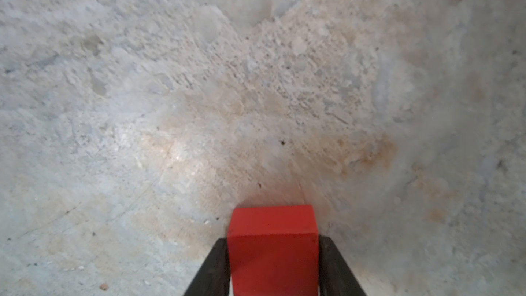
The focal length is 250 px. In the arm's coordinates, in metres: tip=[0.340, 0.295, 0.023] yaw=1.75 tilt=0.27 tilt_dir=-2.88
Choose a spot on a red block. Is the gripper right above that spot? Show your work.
Red block: pixel (272, 236)
Spot straight below the gripper: (270, 253)
Offset right in the picture: about 0.001 m
Offset up in the picture: about 0.014 m
Picture right, in the arm's axes = (cos(yaw), sin(yaw)) = (cos(1.75), sin(1.75)) = (-0.178, 0.984)
Picture up, in the arm's axes = (-sin(yaw), cos(yaw)) = (-0.984, -0.178)
Move = offset right * picture right + offset up * picture up = 0.001 * (-0.178, 0.984) + 0.014 * (-0.984, -0.178) = (-0.014, -0.002) m
Target = tip + move = (0.340, 0.295) + (-0.014, -0.002) = (0.326, 0.293) m
Length of the move = sqrt((-0.014)^2 + (-0.002)^2) = 0.014 m
Lined up (within 0.02 m)? 0.014 < 0.02, so yes
